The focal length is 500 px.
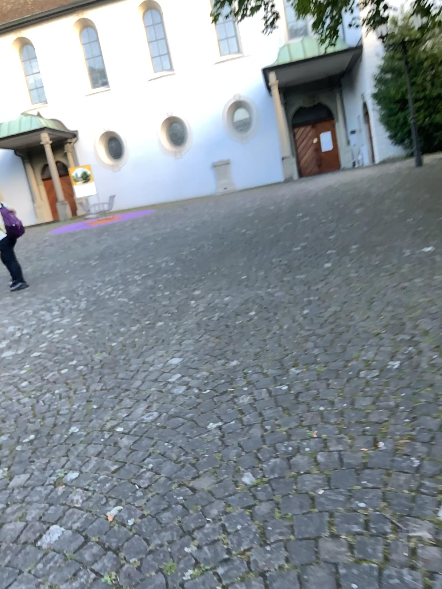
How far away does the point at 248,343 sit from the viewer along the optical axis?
3340 mm

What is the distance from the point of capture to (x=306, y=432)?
216cm

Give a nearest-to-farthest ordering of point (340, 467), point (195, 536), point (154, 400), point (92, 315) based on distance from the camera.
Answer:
point (195, 536) → point (340, 467) → point (154, 400) → point (92, 315)

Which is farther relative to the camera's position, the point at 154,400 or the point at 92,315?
the point at 92,315

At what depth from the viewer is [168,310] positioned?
4504 millimetres

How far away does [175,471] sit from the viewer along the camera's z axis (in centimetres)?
210

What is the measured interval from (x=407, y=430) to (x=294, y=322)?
1.58 meters

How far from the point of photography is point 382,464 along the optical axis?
1.85 meters

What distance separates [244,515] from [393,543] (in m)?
0.51

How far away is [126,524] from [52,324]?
11.2 ft

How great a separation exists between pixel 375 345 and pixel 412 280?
1222 mm

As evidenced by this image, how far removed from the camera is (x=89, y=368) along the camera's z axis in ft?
11.6

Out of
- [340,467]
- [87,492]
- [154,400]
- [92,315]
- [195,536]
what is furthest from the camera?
[92,315]

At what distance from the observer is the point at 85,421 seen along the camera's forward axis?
108 inches

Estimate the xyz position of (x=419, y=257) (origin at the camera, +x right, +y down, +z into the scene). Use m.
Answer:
(1.79, -0.27, 4.45)

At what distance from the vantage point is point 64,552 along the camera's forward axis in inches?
70.4

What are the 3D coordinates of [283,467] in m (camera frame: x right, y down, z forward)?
(0.25, 0.71, 1.96)

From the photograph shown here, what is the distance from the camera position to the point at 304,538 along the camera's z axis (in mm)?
1587

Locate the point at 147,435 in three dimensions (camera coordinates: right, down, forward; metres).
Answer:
(-0.36, 0.73, 2.45)

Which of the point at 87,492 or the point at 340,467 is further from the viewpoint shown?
the point at 87,492

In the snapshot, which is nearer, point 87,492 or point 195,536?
point 195,536

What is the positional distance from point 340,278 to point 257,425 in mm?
2354

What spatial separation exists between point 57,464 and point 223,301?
7.67 ft
